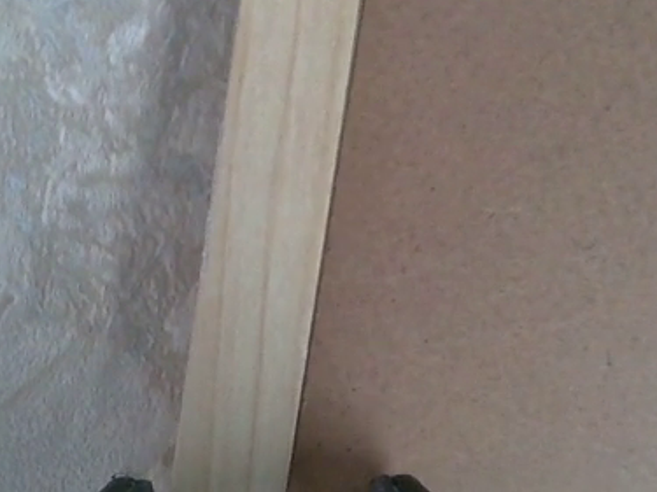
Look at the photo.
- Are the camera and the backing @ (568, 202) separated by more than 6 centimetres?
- Yes.
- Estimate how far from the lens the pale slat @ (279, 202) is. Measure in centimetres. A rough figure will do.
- Approximately 9 centimetres.
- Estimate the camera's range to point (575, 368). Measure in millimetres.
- Somewhere near 104 millimetres.
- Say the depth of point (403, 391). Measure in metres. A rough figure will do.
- It's about 0.10 metres away.
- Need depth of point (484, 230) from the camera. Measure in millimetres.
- Depth: 102 millimetres.
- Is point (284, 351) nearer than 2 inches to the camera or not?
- No.
